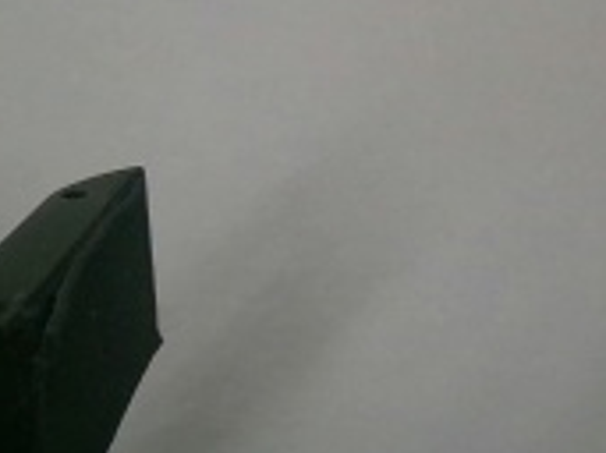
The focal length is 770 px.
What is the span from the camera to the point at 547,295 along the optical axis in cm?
17.2

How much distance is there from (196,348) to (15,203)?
46mm

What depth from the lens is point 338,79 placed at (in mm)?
182

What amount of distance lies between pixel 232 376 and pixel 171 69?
0.070 metres

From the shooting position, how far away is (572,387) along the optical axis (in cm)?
16.4

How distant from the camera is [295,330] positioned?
15.7cm

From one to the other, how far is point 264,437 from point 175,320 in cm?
2.8

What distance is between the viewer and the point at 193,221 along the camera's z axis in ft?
0.528

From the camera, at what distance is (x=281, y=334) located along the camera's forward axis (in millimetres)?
156

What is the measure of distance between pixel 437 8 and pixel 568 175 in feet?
0.178

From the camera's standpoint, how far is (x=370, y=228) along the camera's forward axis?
0.169 metres

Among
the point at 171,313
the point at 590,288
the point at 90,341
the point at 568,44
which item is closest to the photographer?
the point at 90,341

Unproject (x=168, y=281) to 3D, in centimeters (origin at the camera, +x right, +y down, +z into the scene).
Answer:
(-2.7, 1.1, 15.5)

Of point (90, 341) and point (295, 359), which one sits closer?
point (90, 341)

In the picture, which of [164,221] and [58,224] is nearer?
[58,224]

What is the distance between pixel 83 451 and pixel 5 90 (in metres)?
0.106

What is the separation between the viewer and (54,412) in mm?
72

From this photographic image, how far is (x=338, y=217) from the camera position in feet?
0.552

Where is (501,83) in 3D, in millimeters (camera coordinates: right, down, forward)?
(50, -36, 192)

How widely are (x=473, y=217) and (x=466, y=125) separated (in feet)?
0.080

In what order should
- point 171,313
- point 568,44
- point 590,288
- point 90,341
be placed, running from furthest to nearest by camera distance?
point 568,44
point 590,288
point 171,313
point 90,341

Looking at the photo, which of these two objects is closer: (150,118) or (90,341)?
(90,341)

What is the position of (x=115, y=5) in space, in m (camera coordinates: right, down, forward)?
(-0.042, -0.051, 0.176)
